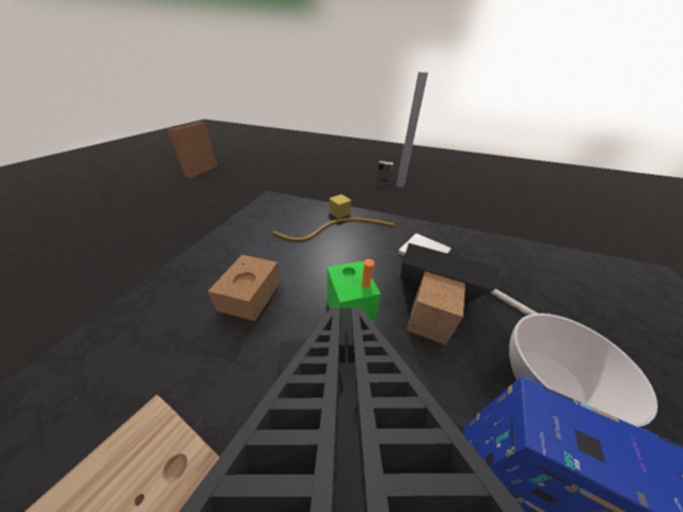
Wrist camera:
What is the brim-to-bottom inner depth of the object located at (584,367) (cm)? 5
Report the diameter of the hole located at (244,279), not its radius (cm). 3
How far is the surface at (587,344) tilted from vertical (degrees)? 16
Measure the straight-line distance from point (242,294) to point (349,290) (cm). 14
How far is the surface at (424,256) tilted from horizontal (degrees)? 34
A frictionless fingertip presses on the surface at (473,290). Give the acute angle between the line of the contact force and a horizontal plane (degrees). 34
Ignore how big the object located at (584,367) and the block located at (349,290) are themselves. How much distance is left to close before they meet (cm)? 15
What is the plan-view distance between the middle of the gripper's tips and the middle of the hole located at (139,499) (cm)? 15
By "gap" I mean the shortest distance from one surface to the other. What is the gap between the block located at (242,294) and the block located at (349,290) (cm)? 8
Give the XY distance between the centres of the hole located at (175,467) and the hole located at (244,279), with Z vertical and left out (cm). 20
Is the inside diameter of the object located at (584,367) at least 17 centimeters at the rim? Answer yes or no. No
